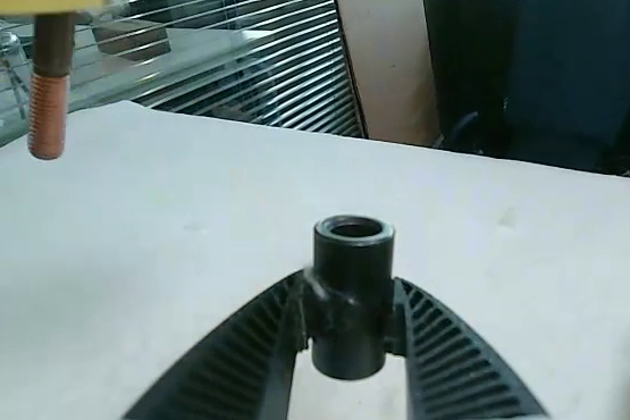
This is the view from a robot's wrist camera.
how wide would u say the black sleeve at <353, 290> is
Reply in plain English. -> A gripper closing on the black sleeve at <353, 290> needs an opening of about 0.02m.
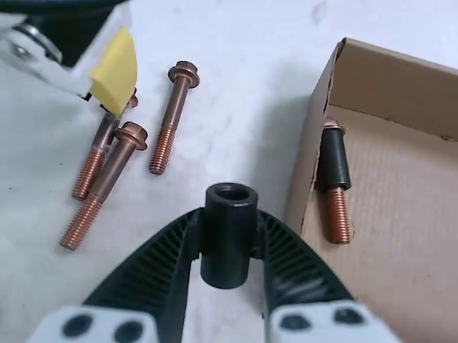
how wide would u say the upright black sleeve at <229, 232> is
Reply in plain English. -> A gripper closing on the upright black sleeve at <229, 232> needs an opening of about 0.02m.
